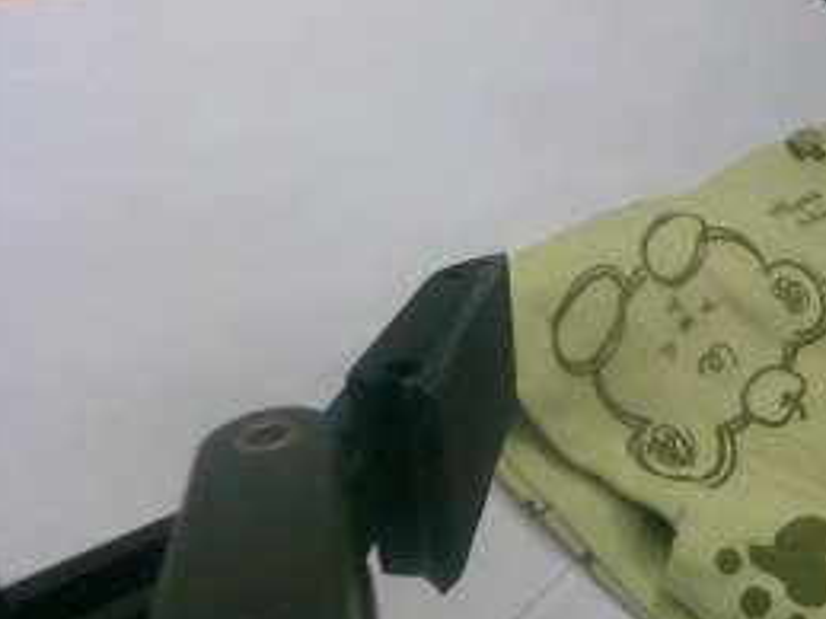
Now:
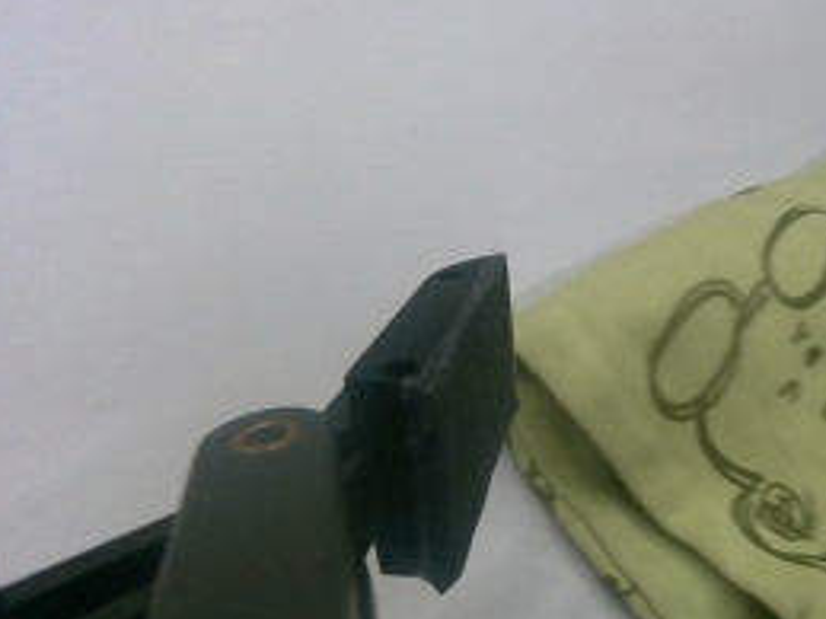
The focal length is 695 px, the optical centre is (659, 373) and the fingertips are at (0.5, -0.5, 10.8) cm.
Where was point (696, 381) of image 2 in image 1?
[591, 344]
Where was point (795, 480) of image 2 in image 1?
[677, 421]
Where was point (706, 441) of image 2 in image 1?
[602, 393]
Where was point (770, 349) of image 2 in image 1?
[650, 318]
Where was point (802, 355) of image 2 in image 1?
[677, 323]
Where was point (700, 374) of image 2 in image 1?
[593, 338]
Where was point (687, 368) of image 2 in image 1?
[582, 333]
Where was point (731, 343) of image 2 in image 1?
[618, 313]
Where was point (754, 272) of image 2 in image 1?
[634, 259]
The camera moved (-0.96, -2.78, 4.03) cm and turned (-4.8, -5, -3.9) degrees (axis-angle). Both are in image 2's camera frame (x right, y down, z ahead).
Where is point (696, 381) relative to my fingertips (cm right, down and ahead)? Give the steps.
Match in image 1: (591, 344)
Lens distortion: small
Without the rotation = (591, 344) rotated by (4.8, 5, 3.9) degrees = (656, 283)
Parallax in y = 283 − 381 = -98 px
Pixels from centre = 283 − 373 = -90 px
Depth = (focal length × move down − pixels from centre × move ahead) / parallax = (695 × (-2.78) − (-90) × 4.03) / (-98) = (-1932.1 − (-362.7)) / (-98) = -1569.4 / (-98) = 16.0 cm
Right of the camera = (x − centre x) × depth / focal length = (696 − 659) × 16.0 / 695 = 0.9 cm
Down from the camera = (y − centre y) × depth / focal length = (381 − 373) × 16.0 / 695 = 0.2 cm
From the fingertips = (right, down, depth) − fingertips = (0.9, 0.2, 16.0) − (0.5, -0.5, 10.8) = (0.4, 0.7, 5.2) cm
Is that point where the fingertips would close? no
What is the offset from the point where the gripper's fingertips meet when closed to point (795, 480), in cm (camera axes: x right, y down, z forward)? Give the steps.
Match in image 1: (677, 421)
Lens distortion: small
Without the rotation = (677, 421) rotated by (4.8, 5, 3.9) degrees = (737, 366)
Parallax in y = 366 − 480 = -114 px
Pixels from centre = 366 − 373 = -7 px
Depth = (focal length × move down − pixels from centre × move ahead) / parallax = (695 × (-2.78) − (-7) × 4.03) / (-114) = (-1932.1 − (-28.21)) / (-114) = -1903.89 / (-114) = 16.7 cm
Right of the camera = (x − centre x) × depth / focal length = (795 − 659) × 16.7 / 695 = 3.3 cm
Down from the camera = (y − centre y) × depth / focal length = (480 − 373) × 16.7 / 695 = 2.6 cm
From the fingertips = (right, down, depth) − fingertips = (3.3, 2.6, 16.7) − (0.5, -0.5, 10.8) = (2.8, 3.1, 5.9) cm
Is that point where the fingertips would close? no
